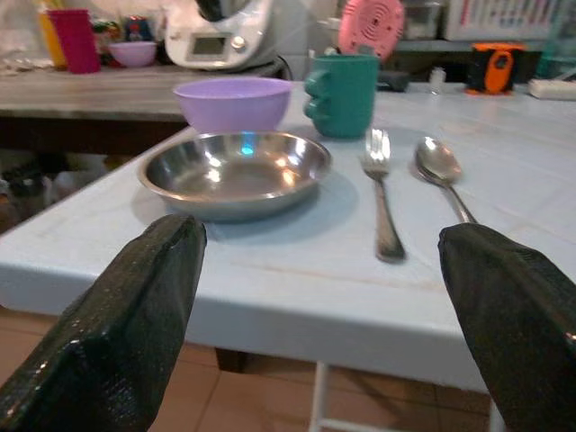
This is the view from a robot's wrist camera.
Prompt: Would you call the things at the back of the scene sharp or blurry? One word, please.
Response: Blurry

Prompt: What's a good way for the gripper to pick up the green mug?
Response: Grip it gently by its handle

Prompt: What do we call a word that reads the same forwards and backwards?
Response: A word that reads the same in both directions is called a palindrome.

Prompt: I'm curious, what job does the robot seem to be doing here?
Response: It seems to be setting or arranging tableware on a table.

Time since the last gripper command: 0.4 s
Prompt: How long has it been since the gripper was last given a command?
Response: 0.4 seconds

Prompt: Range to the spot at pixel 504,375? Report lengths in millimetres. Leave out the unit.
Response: 73

